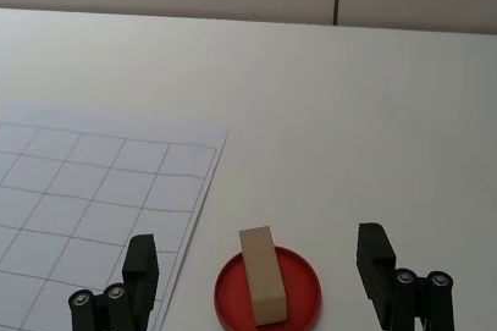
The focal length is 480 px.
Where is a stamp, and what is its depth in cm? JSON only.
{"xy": [261, 275], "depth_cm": 26.6}
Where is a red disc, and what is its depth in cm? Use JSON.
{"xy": [303, 299], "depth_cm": 28.6}
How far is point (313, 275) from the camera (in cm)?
29.4
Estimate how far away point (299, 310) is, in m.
0.281
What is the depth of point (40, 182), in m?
0.368
